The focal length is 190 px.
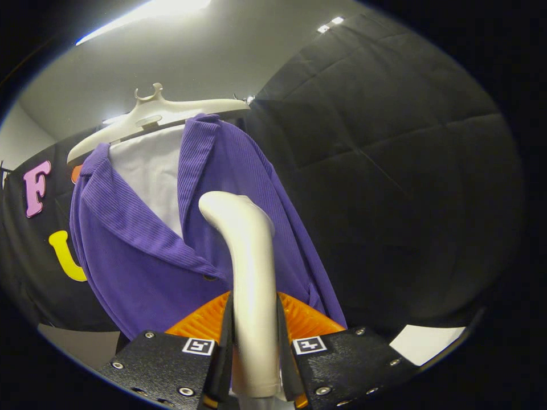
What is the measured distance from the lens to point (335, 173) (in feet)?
2.313

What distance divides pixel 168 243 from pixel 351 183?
63.8 centimetres

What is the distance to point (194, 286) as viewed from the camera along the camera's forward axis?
0.676 ft

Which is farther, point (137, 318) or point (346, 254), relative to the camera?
point (346, 254)

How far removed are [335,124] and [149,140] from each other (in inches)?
25.15

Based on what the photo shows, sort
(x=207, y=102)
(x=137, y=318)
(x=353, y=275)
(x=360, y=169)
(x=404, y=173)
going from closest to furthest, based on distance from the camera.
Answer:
(x=137, y=318) → (x=207, y=102) → (x=404, y=173) → (x=360, y=169) → (x=353, y=275)

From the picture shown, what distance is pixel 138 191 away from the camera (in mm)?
209

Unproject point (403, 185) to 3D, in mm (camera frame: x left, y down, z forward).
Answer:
(-411, -72, 478)

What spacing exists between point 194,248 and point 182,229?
32 millimetres

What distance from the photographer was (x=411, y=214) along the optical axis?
47.4cm

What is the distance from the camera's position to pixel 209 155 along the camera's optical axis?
0.240 meters

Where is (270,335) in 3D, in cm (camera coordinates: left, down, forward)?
(-0.1, 9.0, 8.6)

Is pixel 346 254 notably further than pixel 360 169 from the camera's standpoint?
Yes

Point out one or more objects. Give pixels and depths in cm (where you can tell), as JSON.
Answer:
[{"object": "white hanger", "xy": [156, 114]}, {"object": "bright light strip", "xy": [150, 13]}, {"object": "purple ribbed jacket", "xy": [139, 250]}, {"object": "grey ceiling", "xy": [201, 57]}, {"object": "white inner panel", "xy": [153, 171], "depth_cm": 22.4}, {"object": "garment steamer", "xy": [250, 267], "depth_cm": 11.9}]

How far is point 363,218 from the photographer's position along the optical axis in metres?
0.636

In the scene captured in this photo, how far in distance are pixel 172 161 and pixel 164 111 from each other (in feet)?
0.444

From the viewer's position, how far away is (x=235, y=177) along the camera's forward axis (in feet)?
0.832

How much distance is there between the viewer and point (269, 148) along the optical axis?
1.073m
